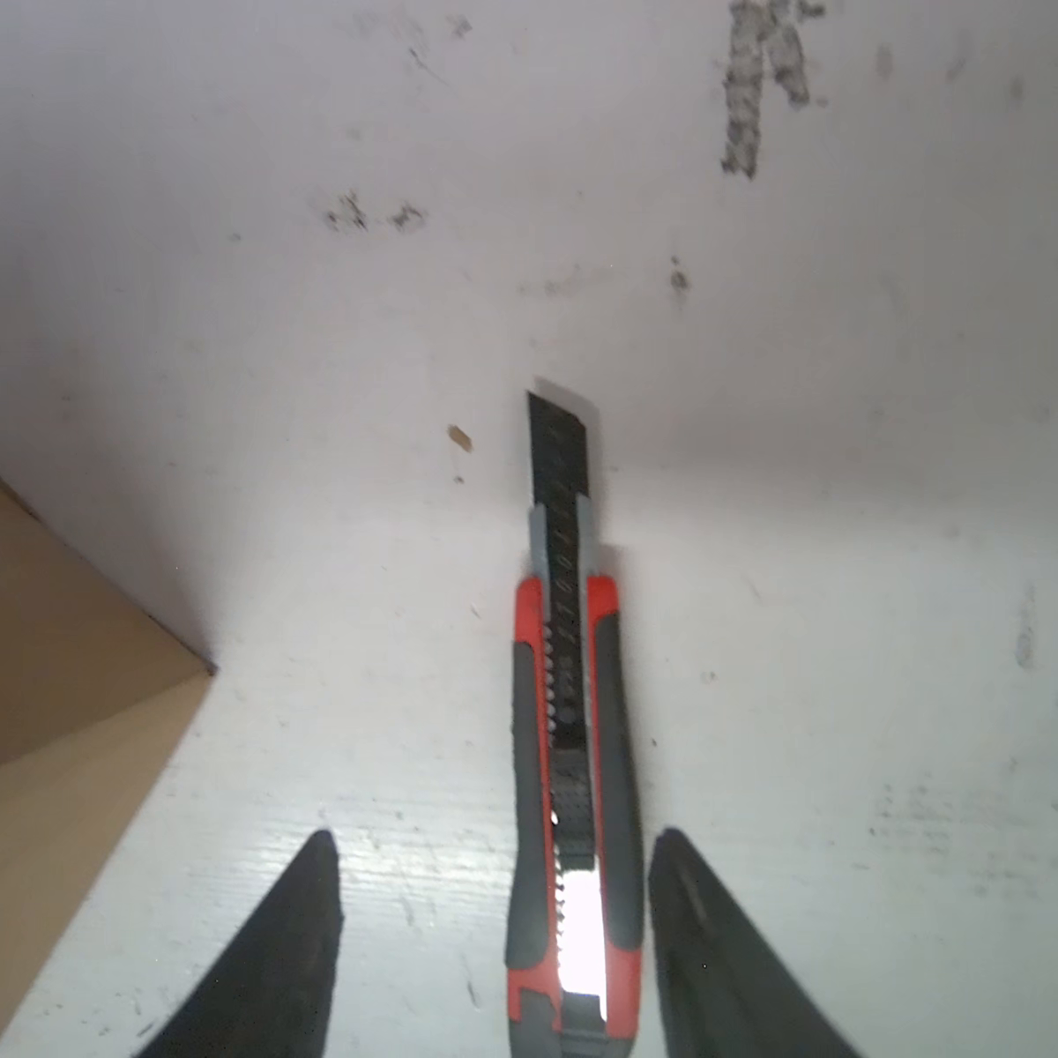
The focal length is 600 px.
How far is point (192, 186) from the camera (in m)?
0.20
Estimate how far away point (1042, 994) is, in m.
0.16
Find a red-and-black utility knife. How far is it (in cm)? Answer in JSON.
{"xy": [574, 916], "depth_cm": 17.7}
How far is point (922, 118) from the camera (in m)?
0.16
